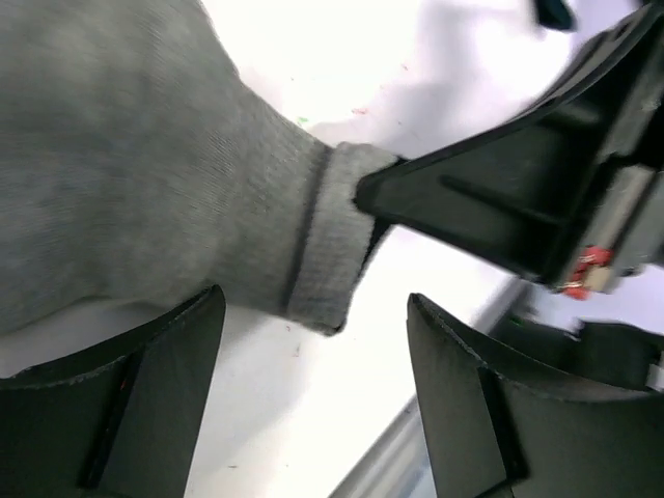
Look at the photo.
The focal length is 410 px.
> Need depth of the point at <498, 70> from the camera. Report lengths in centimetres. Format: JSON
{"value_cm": 34.3}
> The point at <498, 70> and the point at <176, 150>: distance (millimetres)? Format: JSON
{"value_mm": 311}
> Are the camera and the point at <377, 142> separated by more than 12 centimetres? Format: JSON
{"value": true}
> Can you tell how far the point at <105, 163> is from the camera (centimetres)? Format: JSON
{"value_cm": 11.9}
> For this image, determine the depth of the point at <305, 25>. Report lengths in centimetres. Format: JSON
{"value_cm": 17.4}
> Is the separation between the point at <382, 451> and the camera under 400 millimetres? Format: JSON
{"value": true}
